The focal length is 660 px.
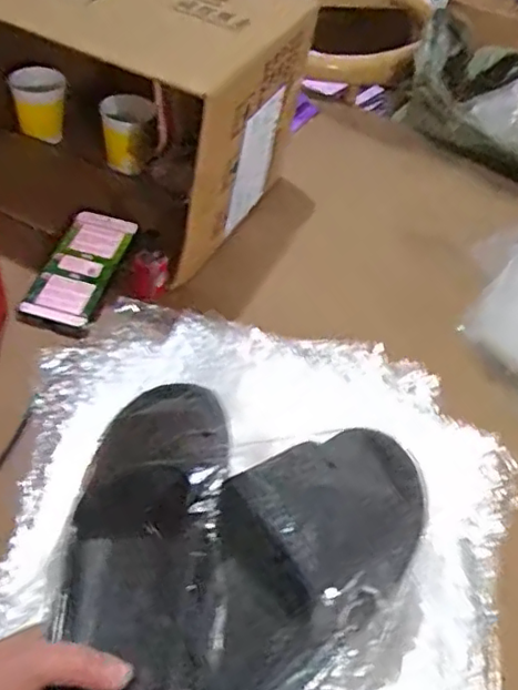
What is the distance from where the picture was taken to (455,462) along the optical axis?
59.8 cm

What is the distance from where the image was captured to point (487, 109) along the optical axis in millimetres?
1085

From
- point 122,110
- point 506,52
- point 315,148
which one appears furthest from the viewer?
point 506,52

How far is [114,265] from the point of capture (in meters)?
0.703

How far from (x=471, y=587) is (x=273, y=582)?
0.200 m

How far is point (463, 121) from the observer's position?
101.6cm

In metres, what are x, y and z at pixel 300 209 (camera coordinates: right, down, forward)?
(0.054, -0.179, 0.856)

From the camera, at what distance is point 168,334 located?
24.97 inches

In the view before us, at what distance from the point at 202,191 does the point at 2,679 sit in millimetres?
426

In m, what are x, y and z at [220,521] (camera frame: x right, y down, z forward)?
(-0.025, 0.112, 0.435)

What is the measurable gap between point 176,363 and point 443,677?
316 mm

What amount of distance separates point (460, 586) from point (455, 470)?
96 millimetres

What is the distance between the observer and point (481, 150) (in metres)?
1.047

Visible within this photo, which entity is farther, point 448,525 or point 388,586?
point 448,525

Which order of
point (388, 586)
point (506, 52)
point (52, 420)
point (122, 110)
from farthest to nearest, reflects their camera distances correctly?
point (506, 52)
point (122, 110)
point (52, 420)
point (388, 586)

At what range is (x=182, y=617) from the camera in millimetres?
420

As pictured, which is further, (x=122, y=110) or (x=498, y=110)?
(x=498, y=110)

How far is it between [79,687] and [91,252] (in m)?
0.440

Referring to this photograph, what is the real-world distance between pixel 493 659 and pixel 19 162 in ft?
2.500

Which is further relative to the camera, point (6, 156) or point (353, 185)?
point (353, 185)

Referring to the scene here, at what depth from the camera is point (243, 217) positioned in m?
0.818

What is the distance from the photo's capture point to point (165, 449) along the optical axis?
1.533ft

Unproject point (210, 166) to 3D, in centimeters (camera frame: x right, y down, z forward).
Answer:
(-4.7, -17.0, 61.5)
